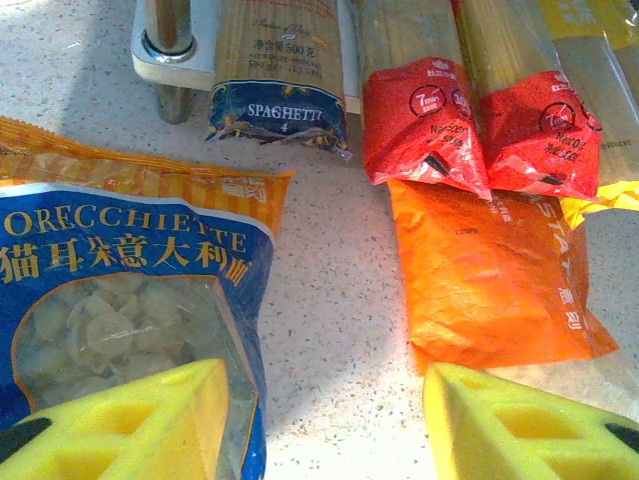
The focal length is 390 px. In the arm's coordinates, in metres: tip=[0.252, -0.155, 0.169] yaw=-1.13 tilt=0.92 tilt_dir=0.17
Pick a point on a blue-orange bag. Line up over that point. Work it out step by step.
Blue-orange bag: at (120, 300)
Where the gripper would land: (257, 392)
Error right in the image ≈ -0.067 m
Error up in the image ≈ 0.041 m
Image right, in the arm's axes = (cos(yaw), sin(yaw)) = (cos(-1.13), sin(-1.13)) = (0.427, -0.904)
Image up, in the arm's axes = (-sin(yaw), cos(yaw)) = (0.904, 0.427)
Move = error right × image right + error up × image up = -0.067 × (0.427, -0.904) + 0.041 × (0.904, 0.427) = (0.008, 0.078) m
Goal = tip + move = (0.252, -0.155) + (0.008, 0.078) = (0.260, -0.077) m
Distance to move = √(0.008² + 0.078²) = 0.078 m
Lined up to begin with (within 0.02 m)? 0.078 ≥ 0.02, so no
